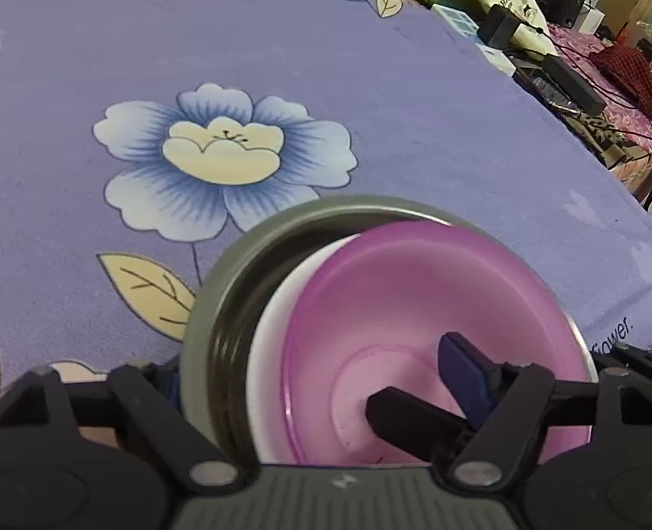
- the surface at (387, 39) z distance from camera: 15 inches
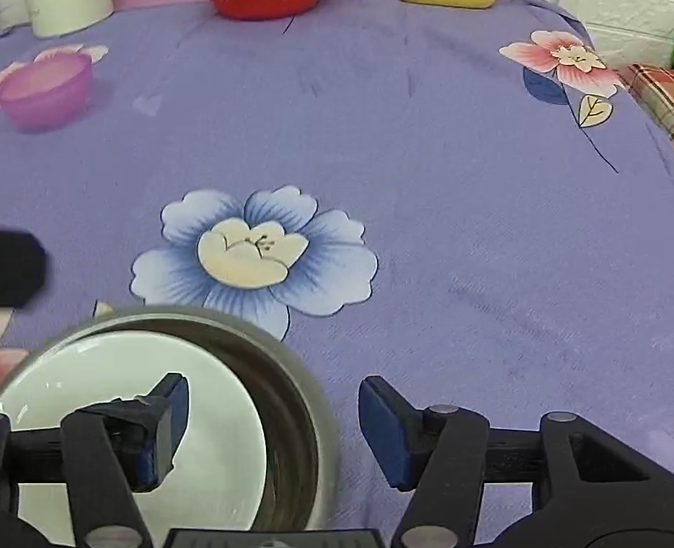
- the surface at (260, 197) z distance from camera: 13 inches
